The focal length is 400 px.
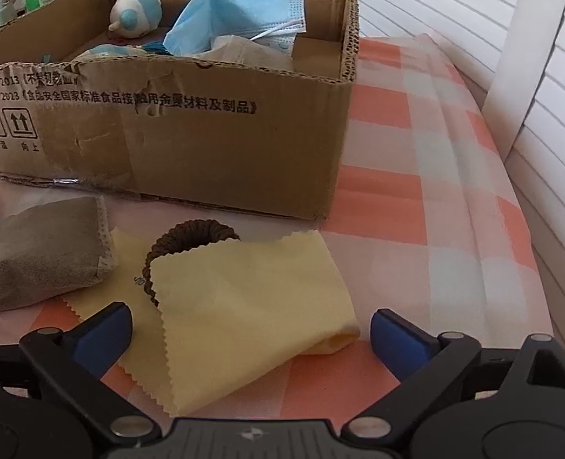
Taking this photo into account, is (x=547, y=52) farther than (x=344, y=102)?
Yes

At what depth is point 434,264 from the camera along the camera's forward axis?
184mm

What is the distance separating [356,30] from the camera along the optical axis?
0.191 m

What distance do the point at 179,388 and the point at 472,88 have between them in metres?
0.414

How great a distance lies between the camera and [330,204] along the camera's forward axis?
0.613 feet

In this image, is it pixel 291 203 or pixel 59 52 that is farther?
pixel 59 52

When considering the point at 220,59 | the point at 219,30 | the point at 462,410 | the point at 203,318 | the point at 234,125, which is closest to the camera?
the point at 462,410

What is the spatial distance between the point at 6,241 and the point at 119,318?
7.7 cm

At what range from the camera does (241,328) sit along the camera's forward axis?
5.25 inches

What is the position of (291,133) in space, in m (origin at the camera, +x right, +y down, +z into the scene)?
(0.004, -0.038, 0.159)

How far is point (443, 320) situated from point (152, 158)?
0.151 m

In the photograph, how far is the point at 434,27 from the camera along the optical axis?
16.78 inches

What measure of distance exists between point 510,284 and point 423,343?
0.343 feet

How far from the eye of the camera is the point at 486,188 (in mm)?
230

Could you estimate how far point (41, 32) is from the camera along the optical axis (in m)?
0.259

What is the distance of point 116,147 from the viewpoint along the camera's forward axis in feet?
0.580

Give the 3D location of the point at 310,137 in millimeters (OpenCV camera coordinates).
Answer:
(12, -37, 159)

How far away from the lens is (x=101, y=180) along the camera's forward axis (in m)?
0.194

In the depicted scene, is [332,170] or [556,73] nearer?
[332,170]

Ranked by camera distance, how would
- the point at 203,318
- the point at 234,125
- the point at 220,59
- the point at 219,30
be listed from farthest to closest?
1. the point at 219,30
2. the point at 220,59
3. the point at 234,125
4. the point at 203,318

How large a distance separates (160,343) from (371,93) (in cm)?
24.4

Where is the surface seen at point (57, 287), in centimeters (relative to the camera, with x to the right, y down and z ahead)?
(-9.5, 2.6, 15.0)

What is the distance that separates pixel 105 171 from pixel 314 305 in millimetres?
125
